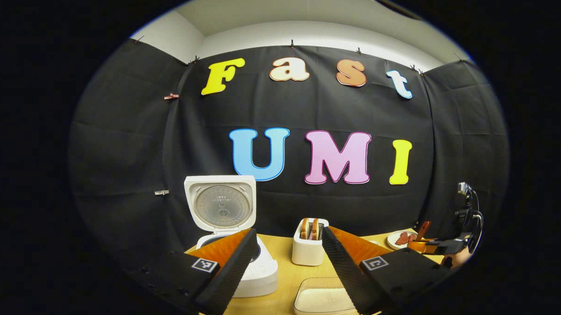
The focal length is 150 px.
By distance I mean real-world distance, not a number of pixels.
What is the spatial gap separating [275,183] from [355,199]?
449 millimetres

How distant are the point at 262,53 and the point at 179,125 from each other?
0.802 meters

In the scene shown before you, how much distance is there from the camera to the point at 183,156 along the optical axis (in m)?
0.809

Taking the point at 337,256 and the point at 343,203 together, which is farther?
the point at 343,203

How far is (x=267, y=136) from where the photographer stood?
0.783 meters

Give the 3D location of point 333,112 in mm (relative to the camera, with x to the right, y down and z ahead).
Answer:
(285, -277, 738)

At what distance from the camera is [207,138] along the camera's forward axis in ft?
2.659

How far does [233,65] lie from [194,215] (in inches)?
40.29

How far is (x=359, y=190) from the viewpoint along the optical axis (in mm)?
706

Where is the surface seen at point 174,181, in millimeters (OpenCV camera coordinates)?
(-707, 176, 802)

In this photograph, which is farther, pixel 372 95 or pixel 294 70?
pixel 294 70

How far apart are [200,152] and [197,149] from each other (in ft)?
0.110

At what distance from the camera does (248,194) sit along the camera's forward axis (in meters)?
0.489

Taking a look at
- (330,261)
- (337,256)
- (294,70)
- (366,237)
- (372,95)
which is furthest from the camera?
(294,70)

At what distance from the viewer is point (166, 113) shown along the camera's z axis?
0.765 metres

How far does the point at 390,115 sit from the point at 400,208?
659 mm

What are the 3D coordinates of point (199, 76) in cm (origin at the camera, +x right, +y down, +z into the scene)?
(-60.1, -68.3, 82.1)

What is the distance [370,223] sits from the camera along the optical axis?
0.684 m

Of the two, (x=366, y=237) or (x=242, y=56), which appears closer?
(x=366, y=237)

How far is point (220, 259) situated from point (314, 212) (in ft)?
2.461

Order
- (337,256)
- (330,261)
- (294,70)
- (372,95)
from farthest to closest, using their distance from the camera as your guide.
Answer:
(294,70), (372,95), (330,261), (337,256)

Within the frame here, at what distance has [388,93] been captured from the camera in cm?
67.3

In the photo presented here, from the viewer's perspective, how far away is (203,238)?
0.420 metres
